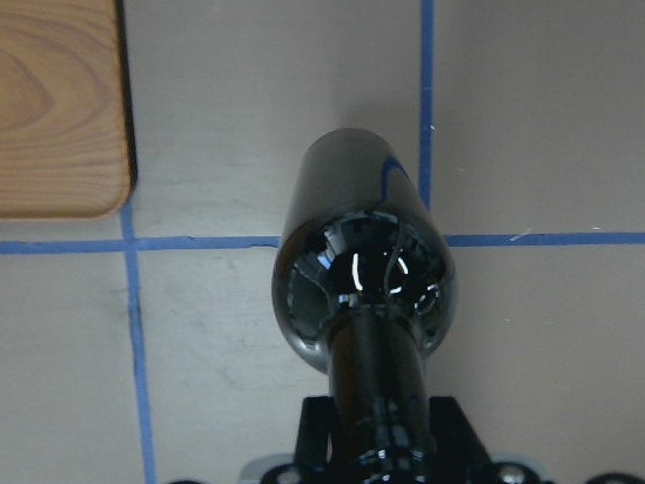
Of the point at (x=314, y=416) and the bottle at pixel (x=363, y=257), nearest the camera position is the point at (x=314, y=416).
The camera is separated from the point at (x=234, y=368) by 48 centimeters.
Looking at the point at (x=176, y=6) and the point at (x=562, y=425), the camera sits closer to the point at (x=176, y=6).
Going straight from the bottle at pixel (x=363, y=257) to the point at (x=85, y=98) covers 33 centimeters.
